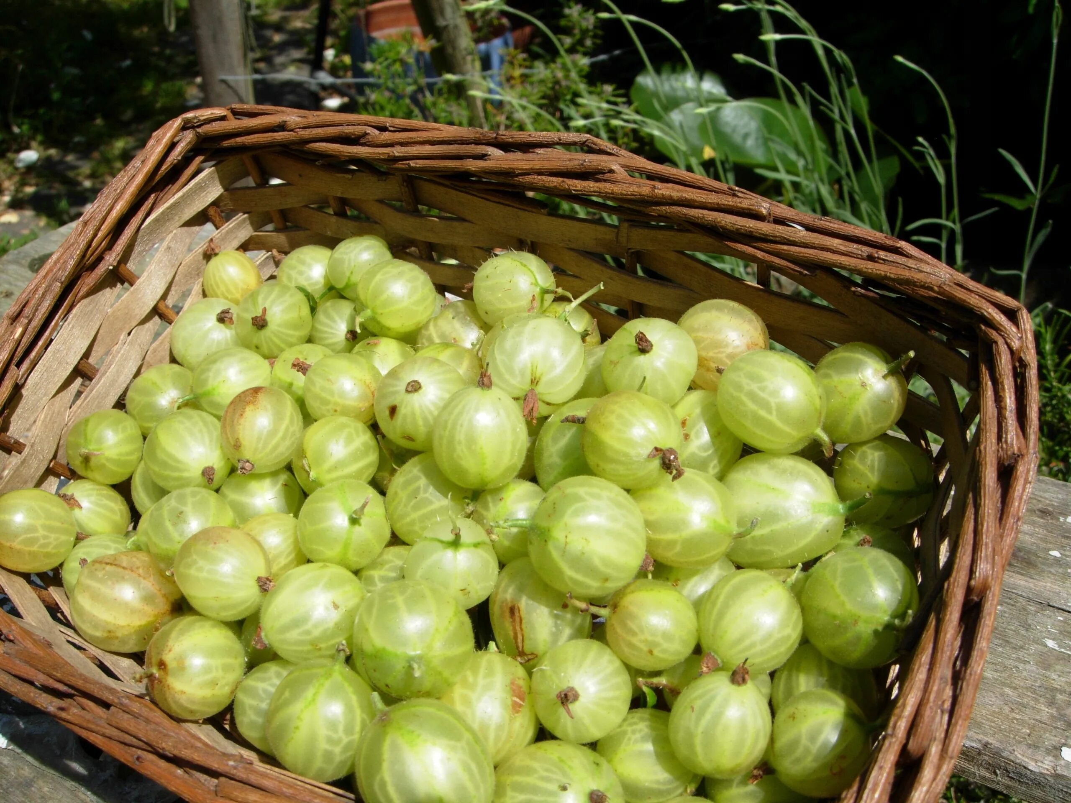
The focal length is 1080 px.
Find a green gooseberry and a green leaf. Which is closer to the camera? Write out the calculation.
Green gooseberry: pixel (859, 606), depth ≈ 19.0 cm
Green leaf: pixel (750, 134), depth ≈ 40.4 cm
Compare the depths: 19.0 < 40.4
Answer: green gooseberry
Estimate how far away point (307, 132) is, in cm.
26.3
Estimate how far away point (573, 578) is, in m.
0.192
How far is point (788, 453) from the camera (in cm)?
21.9
